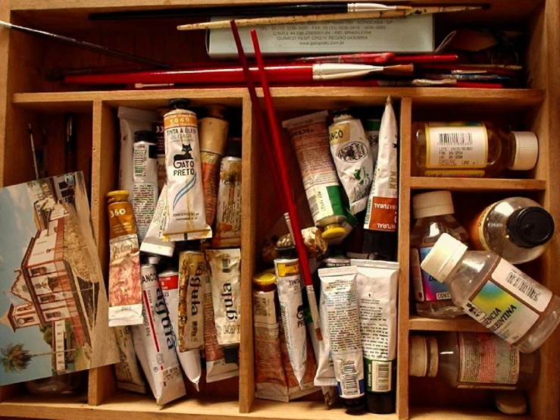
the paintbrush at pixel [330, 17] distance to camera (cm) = 65.7
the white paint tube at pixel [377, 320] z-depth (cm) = 64.4
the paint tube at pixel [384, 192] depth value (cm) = 65.0
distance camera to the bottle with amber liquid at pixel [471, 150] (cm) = 64.0
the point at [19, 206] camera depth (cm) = 67.7
